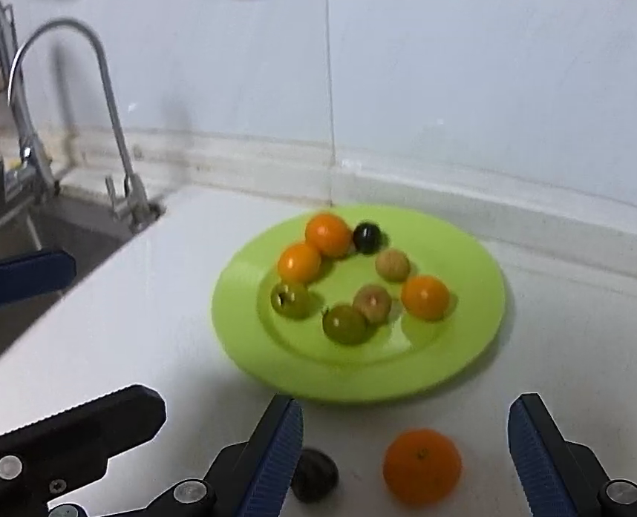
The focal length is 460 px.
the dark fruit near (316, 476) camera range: 21 cm
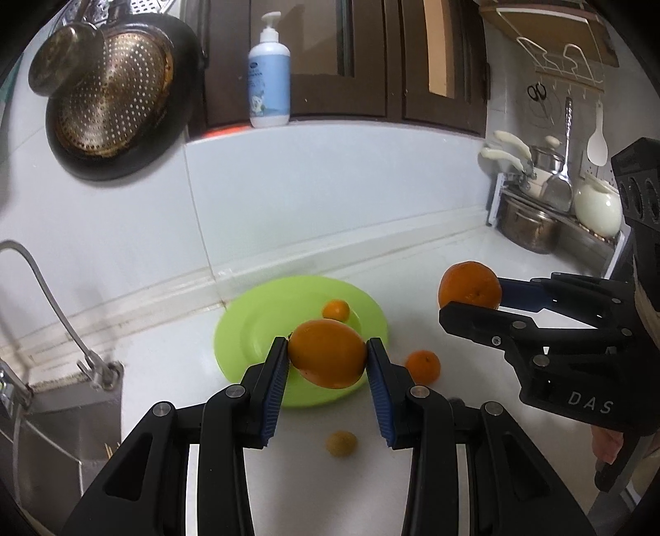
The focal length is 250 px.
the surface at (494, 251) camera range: 51 cm
